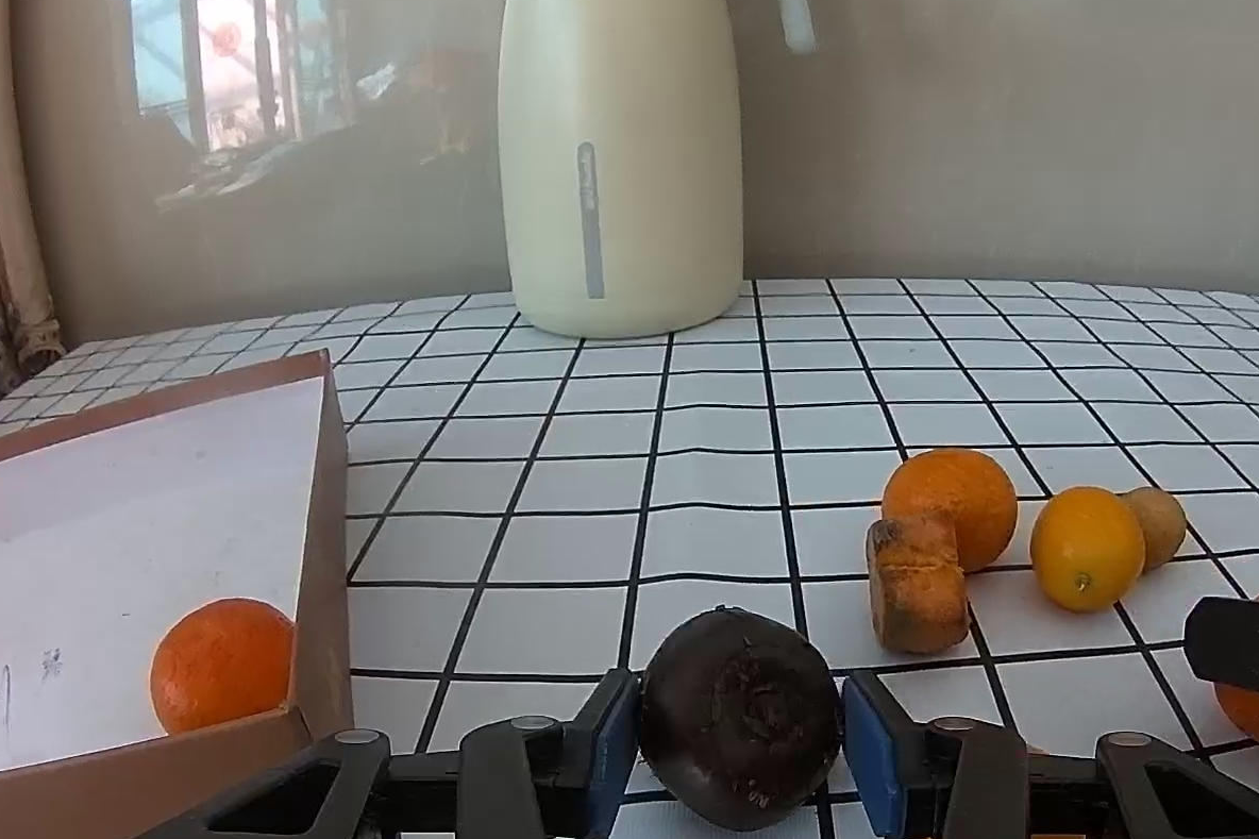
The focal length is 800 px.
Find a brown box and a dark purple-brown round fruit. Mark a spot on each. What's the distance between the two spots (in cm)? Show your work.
Brown box: pixel (114, 802), depth ≈ 10.9 cm
Dark purple-brown round fruit: pixel (740, 730), depth ≈ 13.5 cm
Offset in the image plane ≈ 12.1 cm
Depth offset = 13.5 - 10.9 = 2.6 cm
Distance = √(offset in the image plane² + depth offset²) = √(12.1² + 2.6²) = 12.4 cm
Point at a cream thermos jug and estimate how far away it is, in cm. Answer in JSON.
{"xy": [622, 149], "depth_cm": 35.7}
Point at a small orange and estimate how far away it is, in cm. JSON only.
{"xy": [1089, 542], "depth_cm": 20.0}
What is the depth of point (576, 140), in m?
0.354
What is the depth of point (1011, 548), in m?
0.242
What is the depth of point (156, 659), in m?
0.146
